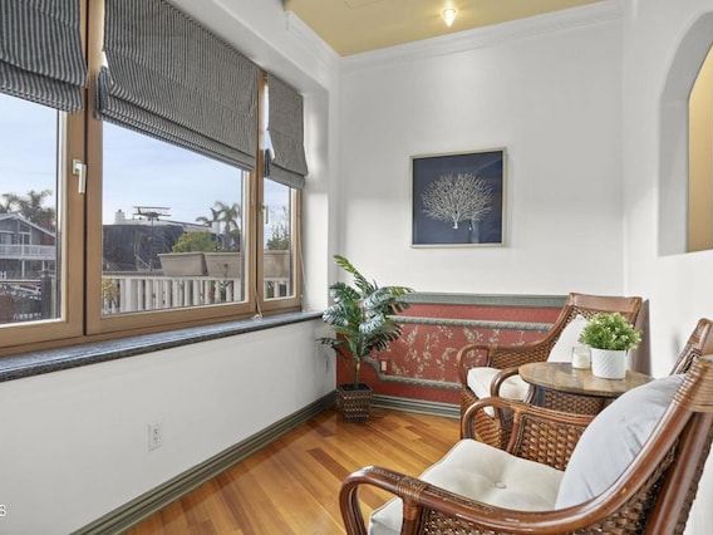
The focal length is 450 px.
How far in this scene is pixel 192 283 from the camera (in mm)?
2746

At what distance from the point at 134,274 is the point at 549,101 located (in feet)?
9.81

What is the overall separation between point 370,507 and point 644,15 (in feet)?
9.45

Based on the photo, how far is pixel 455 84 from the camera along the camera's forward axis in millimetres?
3573

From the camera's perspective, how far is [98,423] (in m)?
1.88

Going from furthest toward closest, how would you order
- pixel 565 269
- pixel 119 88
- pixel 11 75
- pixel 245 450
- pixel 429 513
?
pixel 565 269
pixel 245 450
pixel 119 88
pixel 11 75
pixel 429 513

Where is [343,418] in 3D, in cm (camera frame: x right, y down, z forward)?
(-10, 115, 345)

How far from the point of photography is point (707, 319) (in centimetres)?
139

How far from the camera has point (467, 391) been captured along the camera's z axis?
9.21 feet

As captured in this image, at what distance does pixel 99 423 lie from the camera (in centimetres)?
188

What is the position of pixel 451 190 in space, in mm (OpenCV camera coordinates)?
(737, -601, 3547)

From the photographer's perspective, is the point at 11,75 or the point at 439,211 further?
the point at 439,211

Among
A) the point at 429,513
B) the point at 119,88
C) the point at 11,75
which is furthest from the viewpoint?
the point at 119,88

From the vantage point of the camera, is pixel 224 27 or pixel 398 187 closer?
pixel 224 27

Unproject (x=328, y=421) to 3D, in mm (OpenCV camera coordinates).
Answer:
(-212, 1151, 3405)

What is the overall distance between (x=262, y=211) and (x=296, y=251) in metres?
0.62

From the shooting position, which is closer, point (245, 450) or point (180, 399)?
point (180, 399)

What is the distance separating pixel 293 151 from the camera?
3608 mm

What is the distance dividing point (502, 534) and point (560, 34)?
11.1 ft

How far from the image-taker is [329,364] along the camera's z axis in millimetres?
3809

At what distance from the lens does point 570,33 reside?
324 centimetres

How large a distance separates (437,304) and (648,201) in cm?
163

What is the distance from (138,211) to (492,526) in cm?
221
